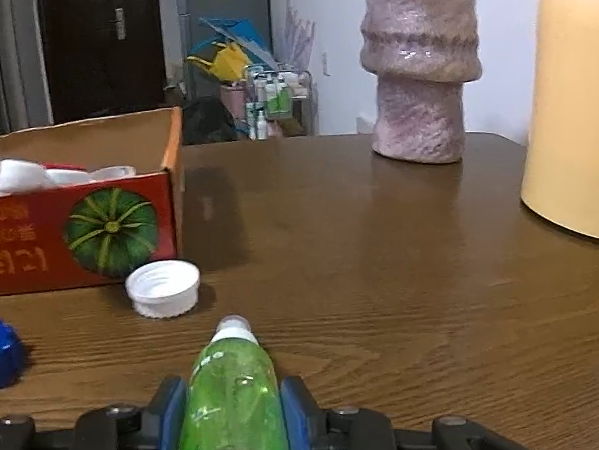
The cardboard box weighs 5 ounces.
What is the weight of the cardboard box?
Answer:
The cardboard box weighs 5 ounces.
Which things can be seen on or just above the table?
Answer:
There is a red cardboard box, a white cap, a green bottle in a gripper, a blue object, a rough pinkish pillar-shaped object and a smooth cream-colored object.
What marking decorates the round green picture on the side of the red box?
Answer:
Yellowish lines radiating from the center
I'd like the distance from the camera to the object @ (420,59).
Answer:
434 mm
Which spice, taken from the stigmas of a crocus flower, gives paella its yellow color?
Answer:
Saffron
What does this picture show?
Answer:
A gripper holds a green bottle over a brown wooden table that has a red cardboard box, a white cap and a few other objects on it.
